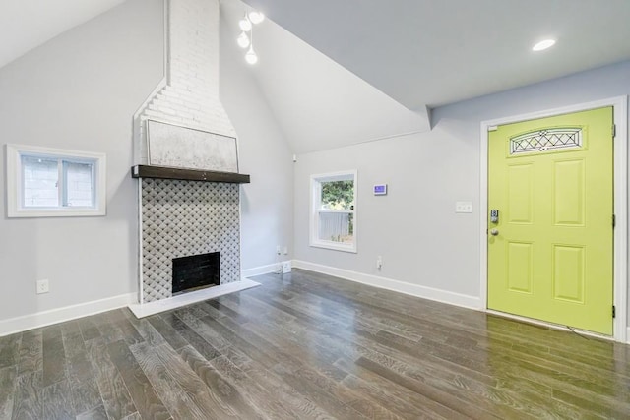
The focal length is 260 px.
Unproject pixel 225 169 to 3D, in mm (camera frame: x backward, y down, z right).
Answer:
(-4039, -617, -1361)

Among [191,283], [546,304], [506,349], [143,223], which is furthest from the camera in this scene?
[191,283]

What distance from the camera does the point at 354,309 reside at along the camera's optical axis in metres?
3.22

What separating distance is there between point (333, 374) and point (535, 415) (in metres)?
1.25

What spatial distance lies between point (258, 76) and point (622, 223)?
4.98 m

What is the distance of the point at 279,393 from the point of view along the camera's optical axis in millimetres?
1787

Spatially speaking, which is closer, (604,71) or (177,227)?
(604,71)

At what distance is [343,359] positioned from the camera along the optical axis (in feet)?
7.15

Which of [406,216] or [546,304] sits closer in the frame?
[546,304]

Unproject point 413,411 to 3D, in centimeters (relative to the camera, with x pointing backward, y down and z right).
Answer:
(-163, 124, 61)

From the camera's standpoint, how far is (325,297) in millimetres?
3617

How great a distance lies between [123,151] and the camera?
3266mm

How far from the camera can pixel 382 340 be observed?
97.3 inches

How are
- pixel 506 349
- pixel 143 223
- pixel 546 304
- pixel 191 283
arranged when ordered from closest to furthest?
pixel 506 349, pixel 546 304, pixel 143 223, pixel 191 283

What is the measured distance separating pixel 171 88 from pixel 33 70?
4.26 ft

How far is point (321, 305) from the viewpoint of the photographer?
334cm

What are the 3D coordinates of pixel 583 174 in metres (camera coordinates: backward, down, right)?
(-2.59, -0.35, 2.62)

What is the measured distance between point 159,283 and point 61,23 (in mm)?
2978

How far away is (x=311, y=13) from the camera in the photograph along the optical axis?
5.58 feet

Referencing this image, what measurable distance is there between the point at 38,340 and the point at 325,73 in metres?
4.37

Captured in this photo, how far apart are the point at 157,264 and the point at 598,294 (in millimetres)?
4828

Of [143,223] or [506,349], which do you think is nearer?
[506,349]

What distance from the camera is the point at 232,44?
14.1 feet
